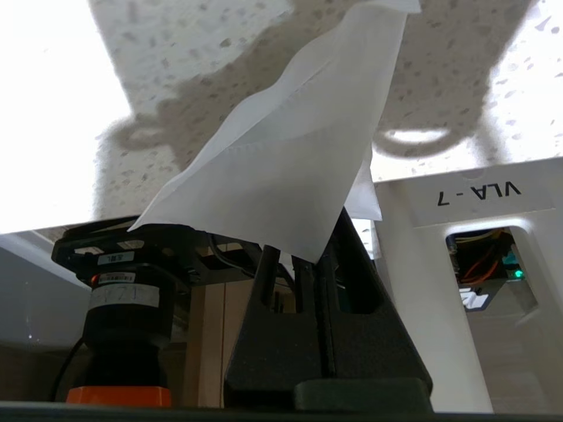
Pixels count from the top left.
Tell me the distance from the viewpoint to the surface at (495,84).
The camera is 0.124m from the surface at (495,84).
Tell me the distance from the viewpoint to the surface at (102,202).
The camera is 0.176m from the surface at (102,202).
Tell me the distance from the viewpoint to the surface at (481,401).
The camera is 0.226m from the surface at (481,401).
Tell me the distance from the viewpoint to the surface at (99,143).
The camera is 0.140m from the surface at (99,143).
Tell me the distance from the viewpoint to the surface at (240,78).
The camera is 0.120m from the surface at (240,78).
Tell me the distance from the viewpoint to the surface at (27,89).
The camera is 0.117m from the surface at (27,89).
